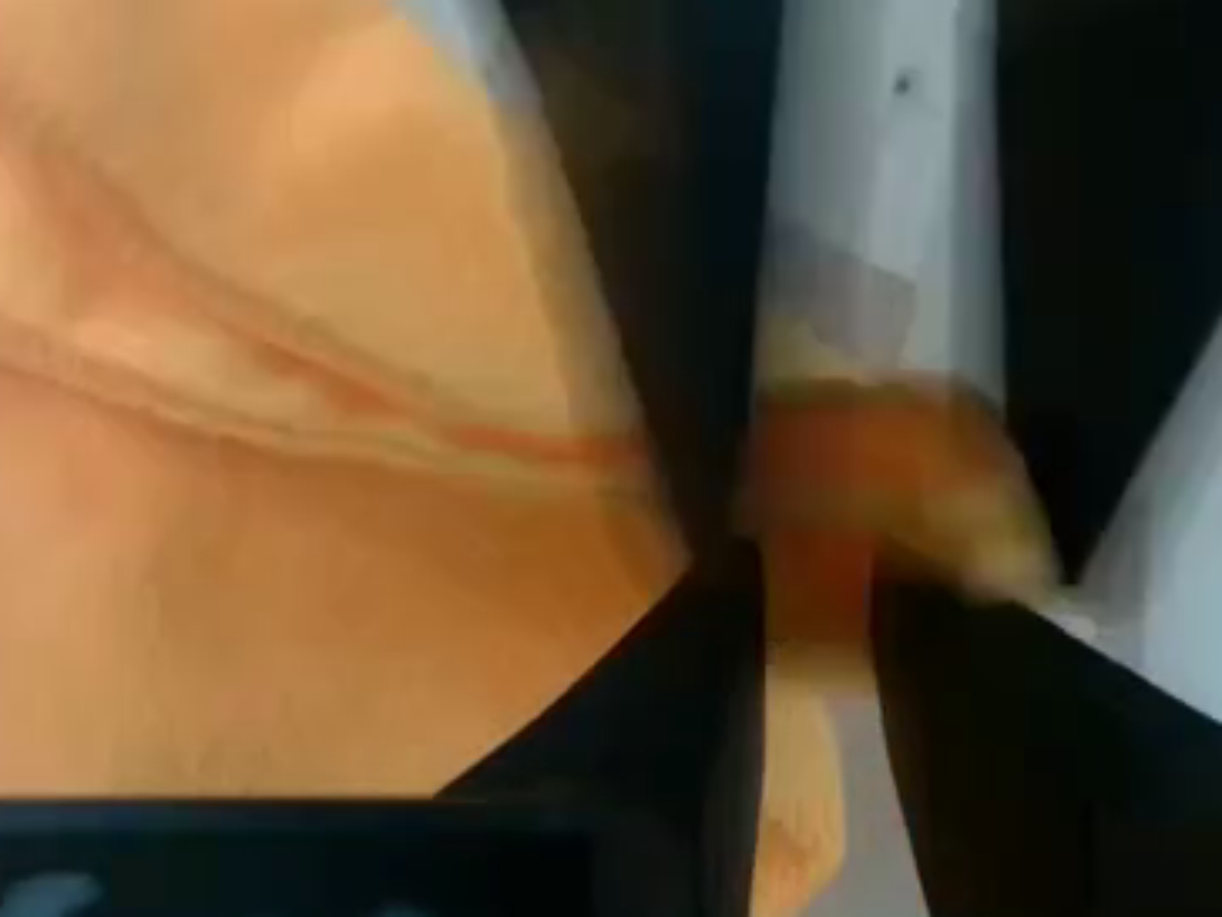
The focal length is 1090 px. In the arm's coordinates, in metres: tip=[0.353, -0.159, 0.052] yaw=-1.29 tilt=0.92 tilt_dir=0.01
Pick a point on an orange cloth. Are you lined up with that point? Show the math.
Orange cloth: pixel (139, 465)
Spot straight below the gripper: (812, 583)
Gap right in the picture ≈ -0.075 m
Gap up in the picture ≈ 0.028 m
Picture right, in the arm's axes = (cos(yaw), sin(yaw)) = (cos(-1.29), sin(-1.29)) = (0.277, -0.961)
Picture up, in the arm's axes = (-sin(yaw), cos(yaw)) = (0.961, 0.277)
Move = gap right × picture right + gap up × picture up = -0.075 × (0.277, -0.961) + 0.028 × (0.961, 0.277) = (0.006, 0.080) m
Goal = tip + move = (0.353, -0.159) + (0.006, 0.080) = (0.359, -0.079) m
Distance to move = √(0.006² + 0.080²) = 0.080 m
Lined up (within 0.02 m)? 0.080 ≥ 0.02, so no
